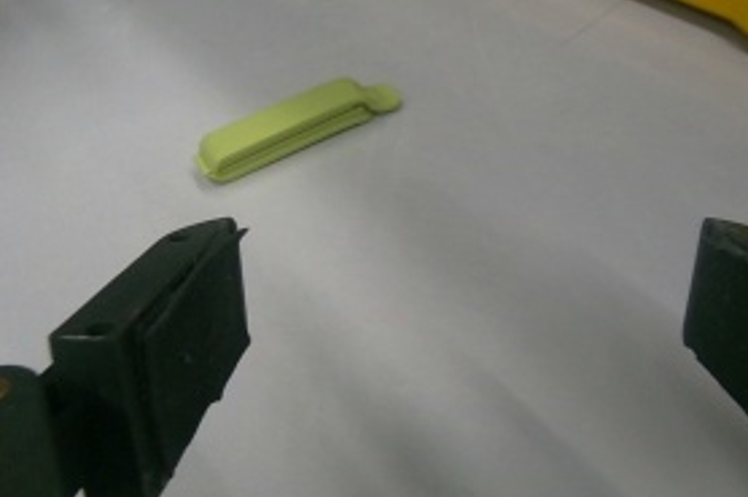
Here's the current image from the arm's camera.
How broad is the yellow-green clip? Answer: 17 millimeters.
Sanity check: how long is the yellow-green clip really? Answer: 64 millimeters.
